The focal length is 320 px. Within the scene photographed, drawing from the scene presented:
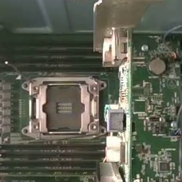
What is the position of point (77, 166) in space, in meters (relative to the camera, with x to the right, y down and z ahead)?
(-0.016, 0.091, 0.373)

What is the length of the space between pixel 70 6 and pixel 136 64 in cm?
11.7

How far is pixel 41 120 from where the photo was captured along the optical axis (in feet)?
1.241

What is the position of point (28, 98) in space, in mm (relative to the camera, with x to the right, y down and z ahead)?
(-76, 10, 387)

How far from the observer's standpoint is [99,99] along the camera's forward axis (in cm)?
38.6

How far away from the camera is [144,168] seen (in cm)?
37.6

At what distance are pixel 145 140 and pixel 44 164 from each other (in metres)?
0.126

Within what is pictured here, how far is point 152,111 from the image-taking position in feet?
1.263

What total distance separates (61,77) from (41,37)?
2.18 inches

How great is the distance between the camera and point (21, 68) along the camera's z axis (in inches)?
15.41

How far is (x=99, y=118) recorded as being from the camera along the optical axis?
0.382m

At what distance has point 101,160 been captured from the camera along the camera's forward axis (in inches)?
14.70

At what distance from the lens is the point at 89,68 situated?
0.389 meters

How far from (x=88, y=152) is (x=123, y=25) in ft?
0.835

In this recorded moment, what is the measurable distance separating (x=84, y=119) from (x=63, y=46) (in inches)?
3.66

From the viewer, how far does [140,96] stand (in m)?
0.387

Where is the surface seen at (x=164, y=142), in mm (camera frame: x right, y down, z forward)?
(91, 63, 379)
